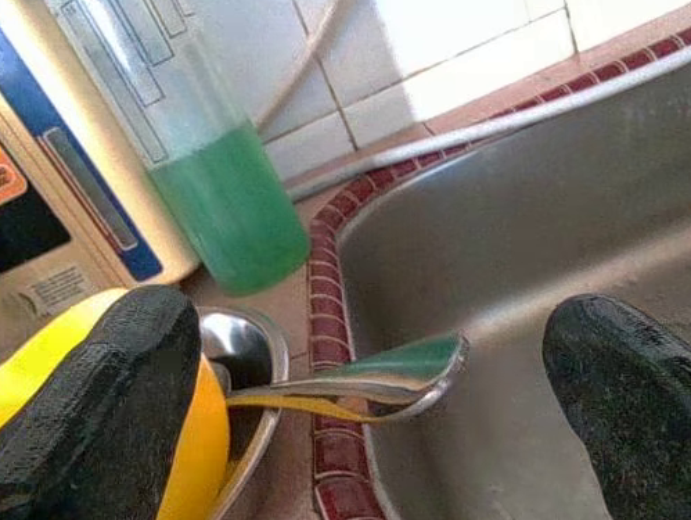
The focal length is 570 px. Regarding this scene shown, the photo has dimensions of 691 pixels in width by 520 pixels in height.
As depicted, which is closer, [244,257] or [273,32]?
[244,257]

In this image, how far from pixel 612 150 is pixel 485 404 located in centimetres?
19.7

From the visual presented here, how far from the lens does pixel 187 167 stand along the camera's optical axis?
0.908 feet

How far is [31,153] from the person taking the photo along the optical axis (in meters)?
0.275

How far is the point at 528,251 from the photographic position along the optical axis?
41.4cm

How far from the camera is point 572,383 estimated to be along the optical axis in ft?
0.308

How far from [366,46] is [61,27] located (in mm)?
242

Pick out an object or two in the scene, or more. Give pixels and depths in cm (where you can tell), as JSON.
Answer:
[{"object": "shallow steel dish", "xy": [233, 506], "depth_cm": 14.5}, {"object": "spoon", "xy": [364, 375]}]

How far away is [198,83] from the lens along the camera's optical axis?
270 millimetres

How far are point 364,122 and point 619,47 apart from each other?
199mm

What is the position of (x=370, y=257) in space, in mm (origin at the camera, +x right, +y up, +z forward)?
(16, 1, 367)

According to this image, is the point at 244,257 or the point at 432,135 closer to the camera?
the point at 244,257

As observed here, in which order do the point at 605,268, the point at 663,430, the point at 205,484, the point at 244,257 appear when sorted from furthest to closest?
1. the point at 605,268
2. the point at 244,257
3. the point at 205,484
4. the point at 663,430

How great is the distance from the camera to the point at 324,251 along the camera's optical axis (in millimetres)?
329

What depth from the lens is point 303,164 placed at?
0.472 m

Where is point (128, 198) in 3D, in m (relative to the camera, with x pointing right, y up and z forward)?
(-0.114, 0.032, 0.290)

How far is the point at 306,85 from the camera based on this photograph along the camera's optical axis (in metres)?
0.448

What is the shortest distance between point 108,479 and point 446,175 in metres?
0.348
